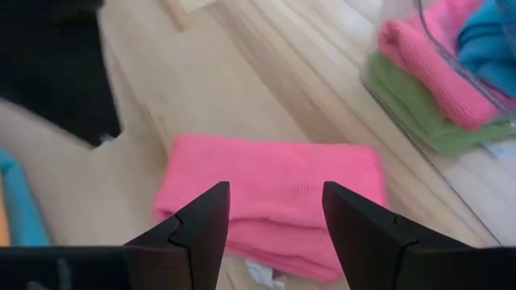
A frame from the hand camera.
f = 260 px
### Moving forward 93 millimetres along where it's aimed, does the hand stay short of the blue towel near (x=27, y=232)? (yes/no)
No.

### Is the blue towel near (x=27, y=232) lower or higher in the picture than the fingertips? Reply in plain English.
In the picture, the blue towel near (x=27, y=232) appears lower than the fingertips.

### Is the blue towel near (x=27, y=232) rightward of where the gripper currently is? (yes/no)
No.

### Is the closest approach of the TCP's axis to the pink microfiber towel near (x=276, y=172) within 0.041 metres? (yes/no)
Yes.

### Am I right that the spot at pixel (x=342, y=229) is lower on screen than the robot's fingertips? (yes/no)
Yes.

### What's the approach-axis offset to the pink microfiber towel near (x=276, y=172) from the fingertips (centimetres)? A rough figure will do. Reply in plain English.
The fingertips would draw even with the pink microfiber towel near (x=276, y=172) after a forward move of 6 centimetres.

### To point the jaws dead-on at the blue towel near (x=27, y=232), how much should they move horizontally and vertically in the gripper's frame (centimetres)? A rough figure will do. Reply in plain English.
Aligning the claw with the blue towel near (x=27, y=232) in the gripper frame takes 18 centimetres left and 7 centimetres down.

